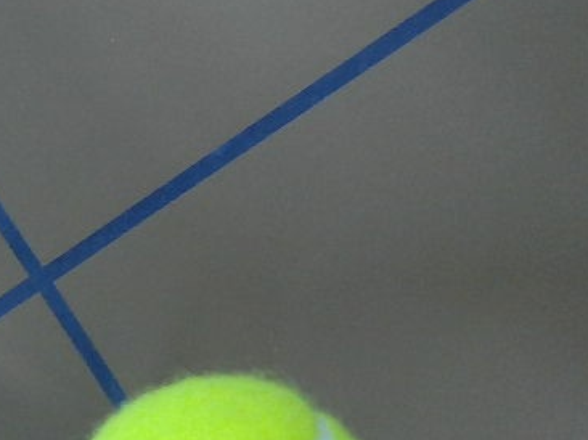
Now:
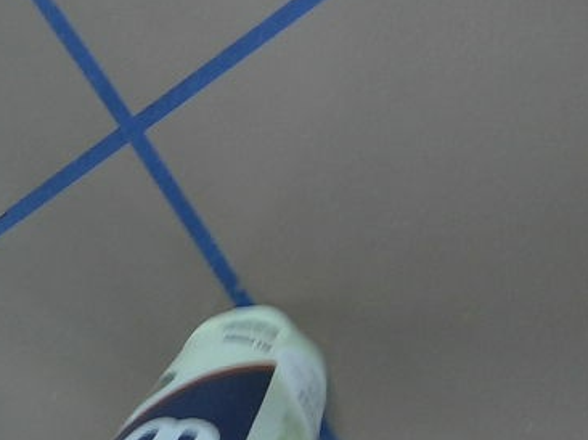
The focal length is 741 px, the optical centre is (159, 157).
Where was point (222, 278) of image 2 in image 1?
hidden
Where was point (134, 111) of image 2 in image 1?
[44, 262]
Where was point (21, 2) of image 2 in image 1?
out of view
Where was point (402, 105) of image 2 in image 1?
[297, 270]
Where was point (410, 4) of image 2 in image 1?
[303, 174]
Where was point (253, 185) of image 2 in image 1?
[156, 340]
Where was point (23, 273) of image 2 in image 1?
out of view
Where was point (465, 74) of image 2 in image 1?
[354, 244]
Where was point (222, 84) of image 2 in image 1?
[127, 241]
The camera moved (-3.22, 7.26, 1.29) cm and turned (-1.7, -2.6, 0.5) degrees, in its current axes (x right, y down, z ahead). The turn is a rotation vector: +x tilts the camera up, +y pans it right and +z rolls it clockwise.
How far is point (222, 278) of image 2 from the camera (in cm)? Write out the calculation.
In image 1: hidden, so can't triangulate
Estimated depth ≈ 40.0 cm
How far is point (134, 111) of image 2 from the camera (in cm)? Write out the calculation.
In image 1: (44, 262)
Lens distortion: small
With the camera's turn undone = (44, 262) rotated by (1.7, 2.6, -0.5) degrees = (79, 240)
Disparity in y = 240 - 111 = 129 px
Pixels from centre = 240 - 157 = 83 px
Depth = (focal length * move down - pixels from centre * move ahead) / disparity = (741 * 7.26 - 83 * 1.29) / 129 = (5379.66 - 107.07) / 129 = 5272.59 / 129 = 40.9 cm
